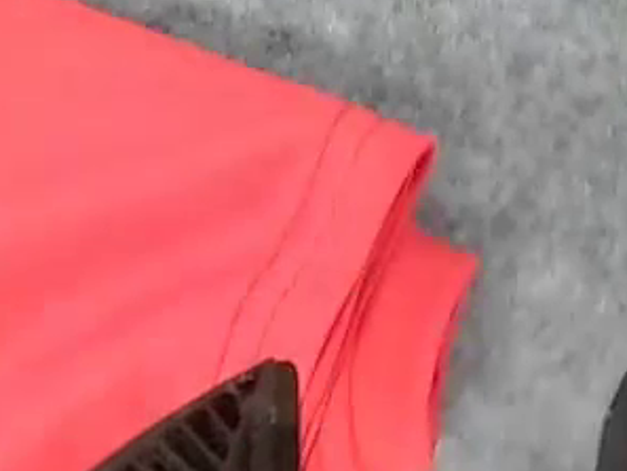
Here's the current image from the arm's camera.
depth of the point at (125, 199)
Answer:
20 cm.
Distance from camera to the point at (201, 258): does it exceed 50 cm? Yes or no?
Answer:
No.
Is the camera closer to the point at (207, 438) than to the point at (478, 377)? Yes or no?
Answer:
Yes.
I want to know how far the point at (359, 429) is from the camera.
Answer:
19 cm.
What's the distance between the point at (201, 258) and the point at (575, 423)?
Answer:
10 cm.
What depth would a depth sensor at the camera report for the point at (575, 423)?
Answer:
23 cm.
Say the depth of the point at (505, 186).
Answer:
22 cm.
